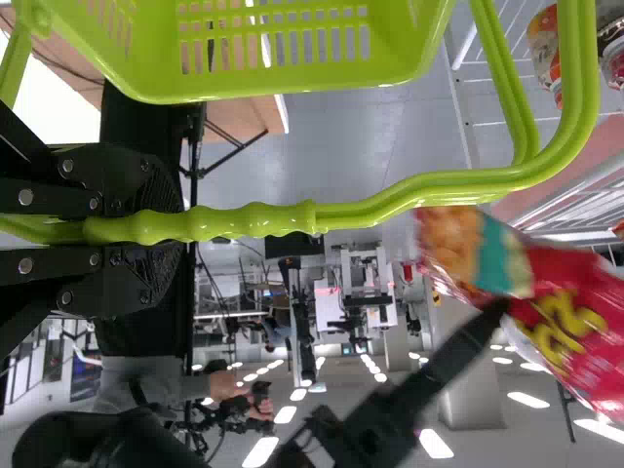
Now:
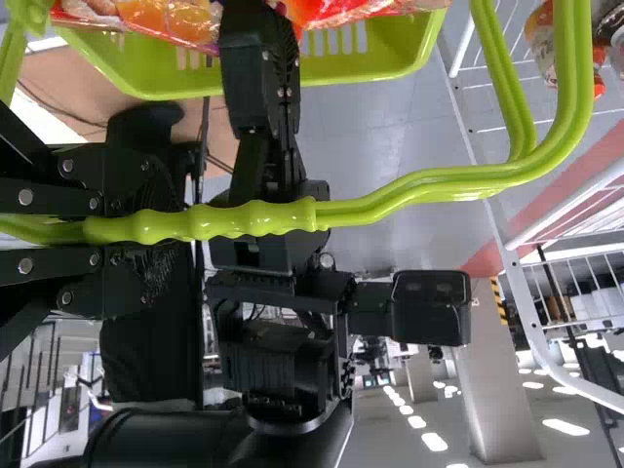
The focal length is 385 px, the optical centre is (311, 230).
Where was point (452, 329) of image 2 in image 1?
moved
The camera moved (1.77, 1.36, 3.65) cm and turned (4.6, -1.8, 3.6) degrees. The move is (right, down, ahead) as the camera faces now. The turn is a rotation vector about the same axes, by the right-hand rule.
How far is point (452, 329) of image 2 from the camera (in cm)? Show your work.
In image 1: it moved, so can't triangulate
Depth by eye ≈ 23.8 cm
